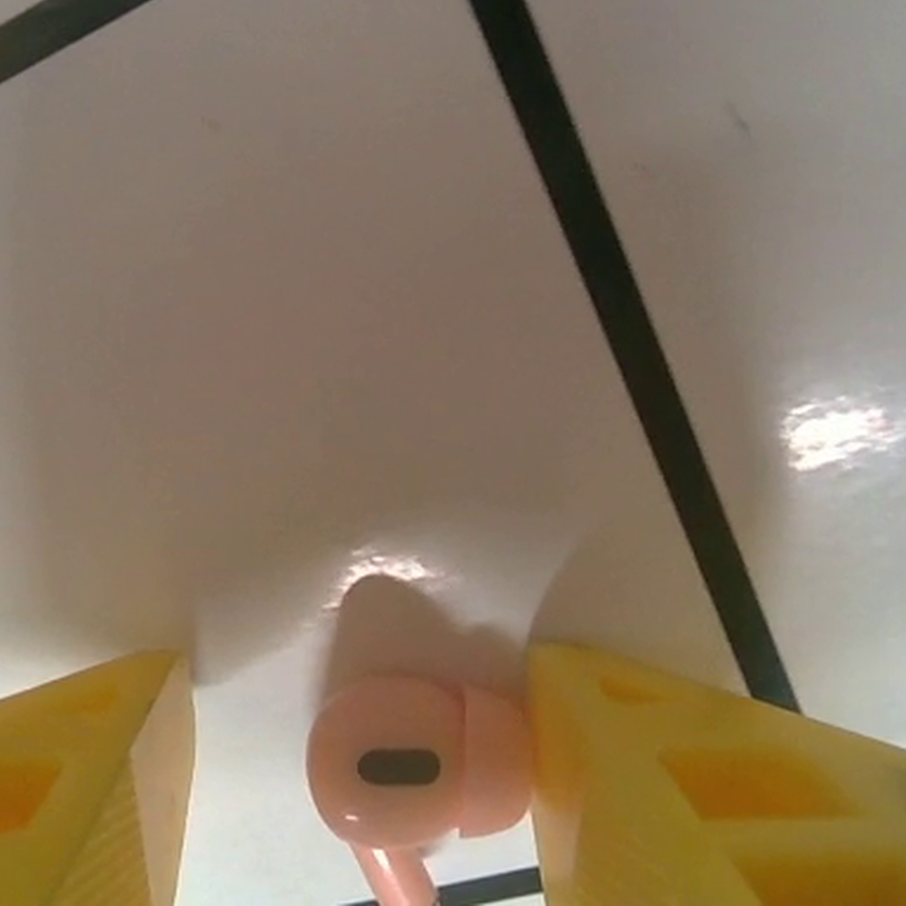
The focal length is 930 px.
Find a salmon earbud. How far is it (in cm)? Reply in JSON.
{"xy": [412, 758], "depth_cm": 8.9}
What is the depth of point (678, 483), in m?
0.083
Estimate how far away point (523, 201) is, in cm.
7.6
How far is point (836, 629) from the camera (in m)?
0.086
